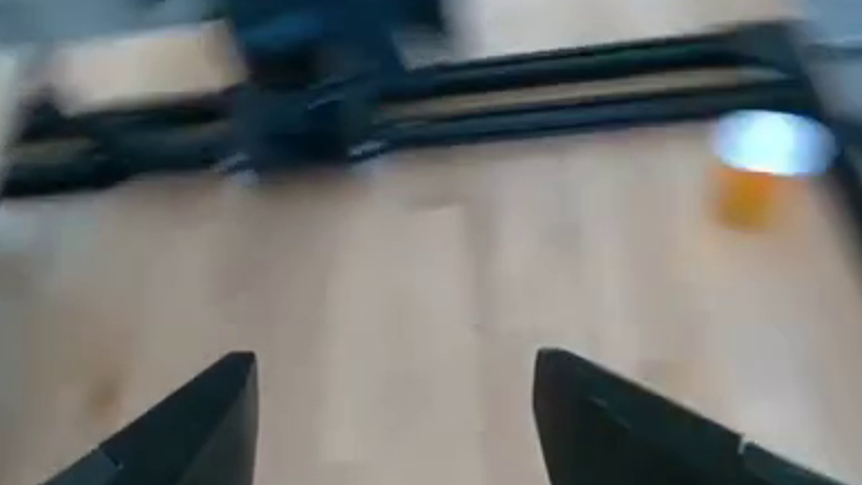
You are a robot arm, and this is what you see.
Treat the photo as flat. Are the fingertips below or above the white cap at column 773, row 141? below
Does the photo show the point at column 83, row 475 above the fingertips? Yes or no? no
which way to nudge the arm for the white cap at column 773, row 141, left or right right
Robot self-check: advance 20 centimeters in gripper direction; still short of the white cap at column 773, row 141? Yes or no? yes
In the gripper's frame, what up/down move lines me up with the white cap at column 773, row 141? down 3.2 centimeters
